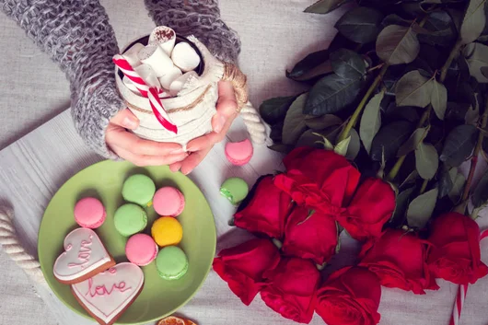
<question>distance from camera to the heart-shaped cookie at 110,292 (cm)? Tell me briefly.</question>
<answer>99 centimetres or so.</answer>
<question>Which is farther away in this picture, the large striped candy cane at 146,93 or the bouquet of red roses at 315,241? Tell me briefly.</question>
<answer>Looks like the bouquet of red roses.</answer>
<question>Which is farther from the spot the photo was taken from, the green ceramic plate at 115,244 or the marshmallow pile at 163,63? Tell me briefly.</question>
<answer>Farther: the green ceramic plate</answer>
<question>How far does the camera sit from point 447,242 (cm)? Tell me briefly.</question>
<answer>Close to 97 centimetres.</answer>
<question>Is point 447,312 less than 48 centimetres away from where the picture was taken? Answer yes or no.</question>
<answer>no</answer>
